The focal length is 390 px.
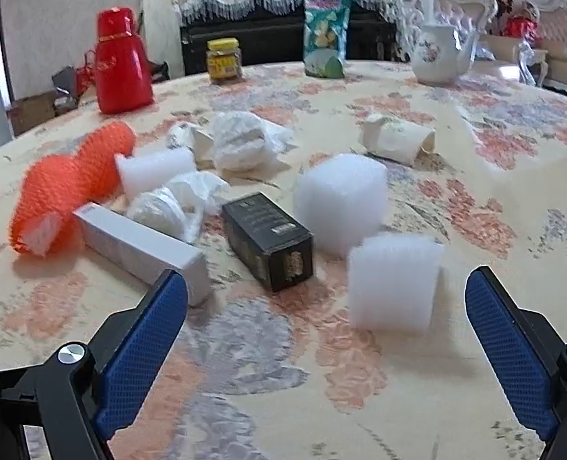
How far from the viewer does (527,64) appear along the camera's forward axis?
2.707 metres

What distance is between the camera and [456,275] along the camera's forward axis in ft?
0.883

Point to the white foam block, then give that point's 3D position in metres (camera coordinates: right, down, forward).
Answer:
(393, 282), at (0.061, 0.030, 0.211)

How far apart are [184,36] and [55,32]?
2252 mm

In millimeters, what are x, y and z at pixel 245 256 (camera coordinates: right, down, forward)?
(-29, 21, 298)

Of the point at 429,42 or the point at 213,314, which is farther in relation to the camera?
the point at 429,42

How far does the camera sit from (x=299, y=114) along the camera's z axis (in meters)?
0.642

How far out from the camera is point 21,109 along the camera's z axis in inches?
130.96

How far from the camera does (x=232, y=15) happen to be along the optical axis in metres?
2.283

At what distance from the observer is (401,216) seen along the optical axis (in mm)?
348

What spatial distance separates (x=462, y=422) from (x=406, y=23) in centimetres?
277.5

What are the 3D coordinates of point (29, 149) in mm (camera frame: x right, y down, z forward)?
(-508, -135, 635)

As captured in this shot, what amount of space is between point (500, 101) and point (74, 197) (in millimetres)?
746

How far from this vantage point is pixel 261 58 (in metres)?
2.363

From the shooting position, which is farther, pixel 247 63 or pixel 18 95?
pixel 18 95

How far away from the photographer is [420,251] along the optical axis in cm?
20.2

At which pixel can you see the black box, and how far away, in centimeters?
(266, 239), 26.9 centimeters

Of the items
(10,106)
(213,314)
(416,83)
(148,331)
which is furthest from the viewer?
(10,106)

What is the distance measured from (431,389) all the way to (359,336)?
5.9 cm
